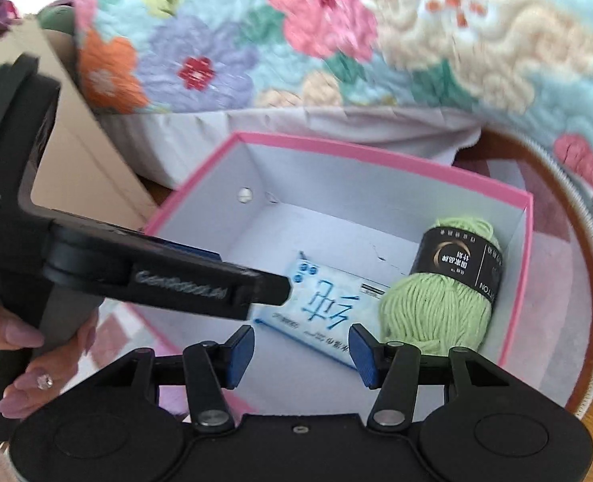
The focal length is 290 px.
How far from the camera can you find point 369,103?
25.9cm

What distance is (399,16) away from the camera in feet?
0.48

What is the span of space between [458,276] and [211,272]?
15.9cm

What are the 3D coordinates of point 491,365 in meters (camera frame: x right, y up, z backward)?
(0.060, -0.037, -0.071)

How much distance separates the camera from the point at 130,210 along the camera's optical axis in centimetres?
39.6

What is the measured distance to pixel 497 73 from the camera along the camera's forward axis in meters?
0.13

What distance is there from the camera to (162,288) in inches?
3.62

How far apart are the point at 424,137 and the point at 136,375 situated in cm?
29.8

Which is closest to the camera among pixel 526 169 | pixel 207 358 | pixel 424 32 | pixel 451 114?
pixel 207 358

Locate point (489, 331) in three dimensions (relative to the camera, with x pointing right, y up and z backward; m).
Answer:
(0.131, -0.059, -0.164)

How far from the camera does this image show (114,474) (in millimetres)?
32

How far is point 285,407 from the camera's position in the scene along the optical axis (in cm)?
22.5

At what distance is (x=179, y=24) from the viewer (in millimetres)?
251

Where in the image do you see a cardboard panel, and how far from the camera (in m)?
(88, 163), 0.317 m

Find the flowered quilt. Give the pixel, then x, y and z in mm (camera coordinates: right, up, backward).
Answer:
[264, 55], at (-35, 204, -279)

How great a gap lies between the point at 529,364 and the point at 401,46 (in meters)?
0.28

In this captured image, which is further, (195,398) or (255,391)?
(255,391)

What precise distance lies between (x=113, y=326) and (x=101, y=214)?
15.8 centimetres
